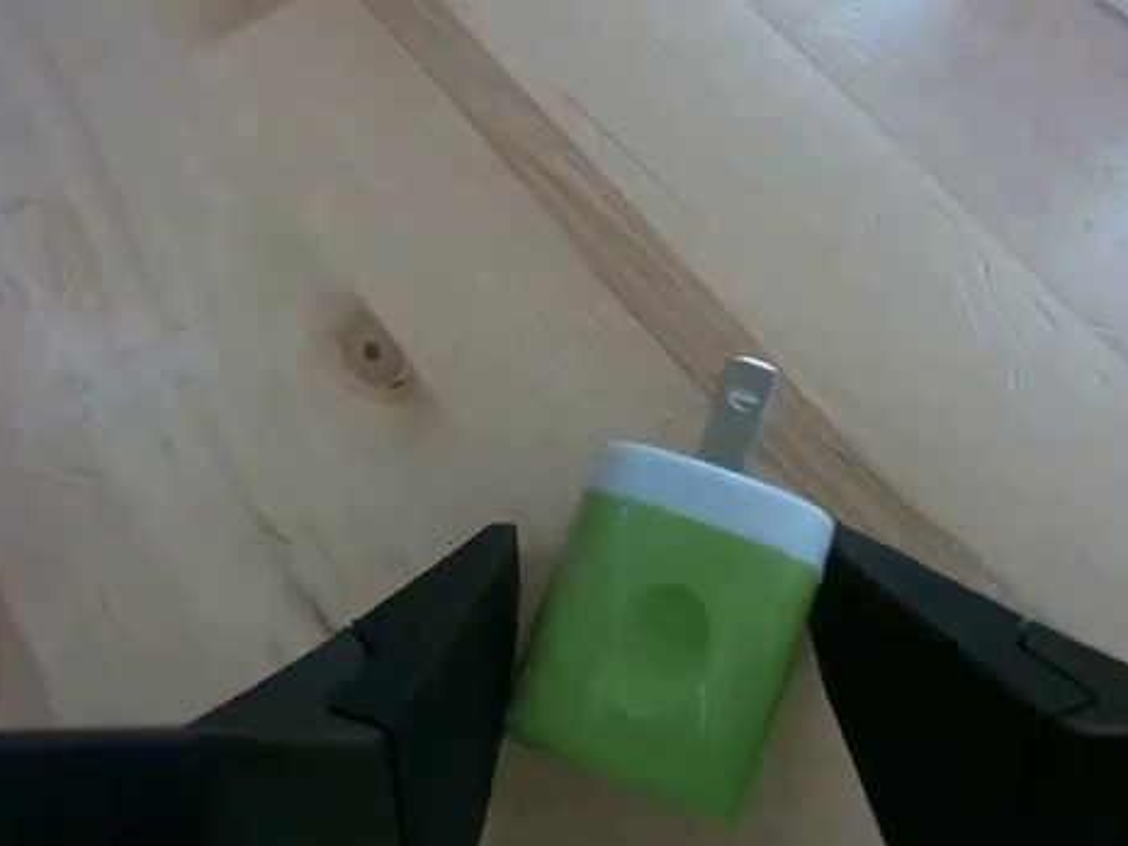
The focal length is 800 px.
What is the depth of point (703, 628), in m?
0.088
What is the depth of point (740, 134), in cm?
13.7
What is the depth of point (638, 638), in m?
0.088
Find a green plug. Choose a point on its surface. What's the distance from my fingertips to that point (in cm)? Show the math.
Where the fingertips would meet: pixel (684, 567), depth ≈ 10.9 cm
Green plug: pixel (691, 562), depth ≈ 8.9 cm
Ahead = object depth − fingertip depth = 8.9 − 10.9 = -2.0 cm
Right of the fingertips ≈ -0.1 cm
Down from the fingertips ≈ -0.4 cm
Straight-line distance = √(ahead² + right² + down²) = √((-2.0)² + (-0.1)² + (-0.4)²) = 2.0 cm
